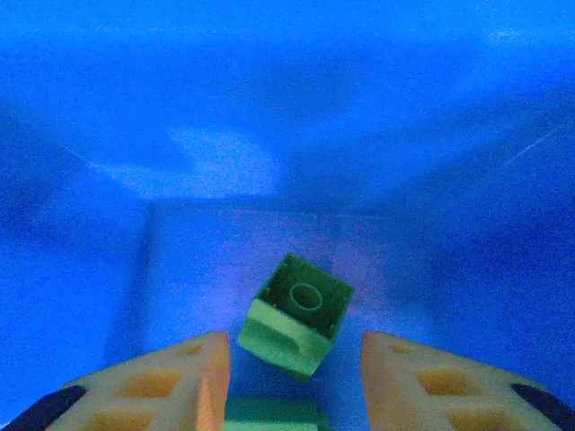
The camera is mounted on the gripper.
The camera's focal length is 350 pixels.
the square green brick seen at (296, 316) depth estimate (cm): 13
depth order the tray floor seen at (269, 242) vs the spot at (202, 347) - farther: tray floor seen at (269, 242)
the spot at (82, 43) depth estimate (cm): 6
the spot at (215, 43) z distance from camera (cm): 6
